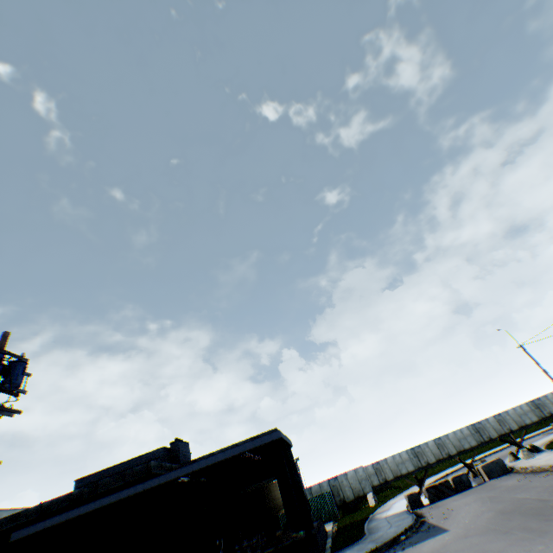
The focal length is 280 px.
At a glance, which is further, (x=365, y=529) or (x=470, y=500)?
(x=365, y=529)

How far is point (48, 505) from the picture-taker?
682 inches

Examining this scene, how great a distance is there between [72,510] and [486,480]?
25.9 meters

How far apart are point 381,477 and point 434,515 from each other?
36.1 meters

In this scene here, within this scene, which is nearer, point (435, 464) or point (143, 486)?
point (143, 486)

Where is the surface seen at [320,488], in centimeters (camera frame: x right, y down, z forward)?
(563, 2683, 3497)

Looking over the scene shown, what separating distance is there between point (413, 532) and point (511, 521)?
5.22 metres

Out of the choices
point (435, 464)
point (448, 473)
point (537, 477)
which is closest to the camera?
point (537, 477)

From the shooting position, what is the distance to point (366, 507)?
27.8 m

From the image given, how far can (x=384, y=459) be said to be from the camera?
45594 mm

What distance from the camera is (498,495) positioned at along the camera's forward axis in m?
13.8

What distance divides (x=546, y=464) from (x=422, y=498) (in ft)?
31.7

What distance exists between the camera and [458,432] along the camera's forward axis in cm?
4600

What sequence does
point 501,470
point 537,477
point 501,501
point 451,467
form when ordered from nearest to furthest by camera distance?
point 501,501 < point 537,477 < point 501,470 < point 451,467

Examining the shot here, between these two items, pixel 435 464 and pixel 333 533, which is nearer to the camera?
pixel 333 533

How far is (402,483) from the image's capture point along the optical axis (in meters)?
35.1

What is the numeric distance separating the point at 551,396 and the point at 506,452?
2889 centimetres

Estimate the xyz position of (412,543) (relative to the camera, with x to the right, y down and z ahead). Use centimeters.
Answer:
(572, 1124, 1162)

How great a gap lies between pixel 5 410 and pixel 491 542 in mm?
15940

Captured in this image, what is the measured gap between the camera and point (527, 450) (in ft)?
63.5

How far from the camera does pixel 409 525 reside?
13.9m

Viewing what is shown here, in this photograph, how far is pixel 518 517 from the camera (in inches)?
390

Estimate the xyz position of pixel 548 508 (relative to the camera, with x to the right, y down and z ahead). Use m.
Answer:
(9.47, 8.08, 9.63)
